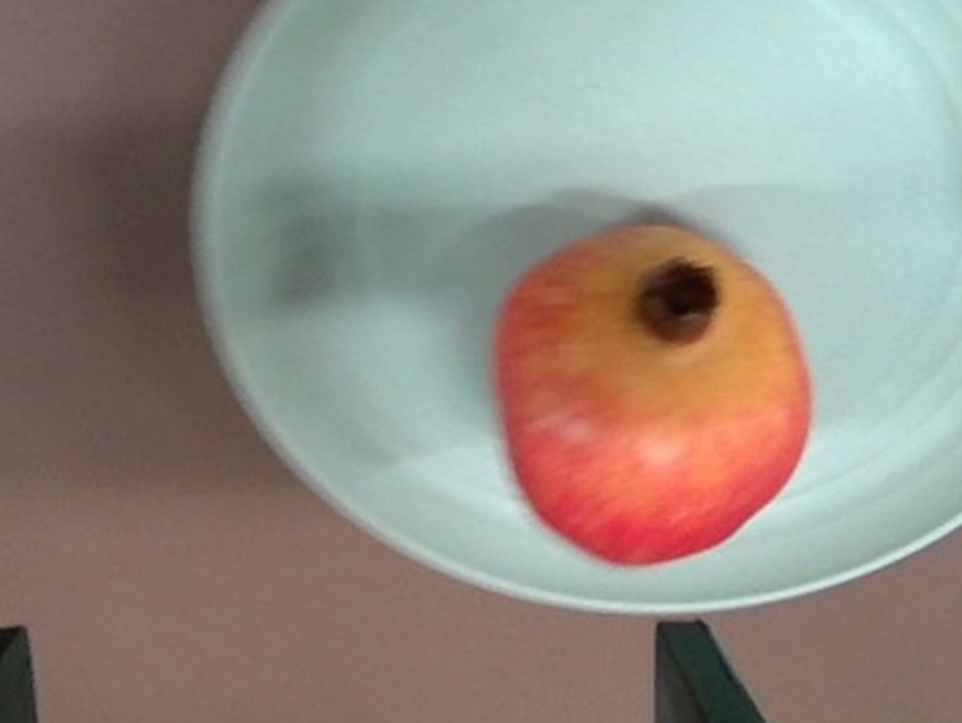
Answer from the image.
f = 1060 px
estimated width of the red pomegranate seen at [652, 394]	7 cm
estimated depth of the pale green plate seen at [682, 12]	24 cm
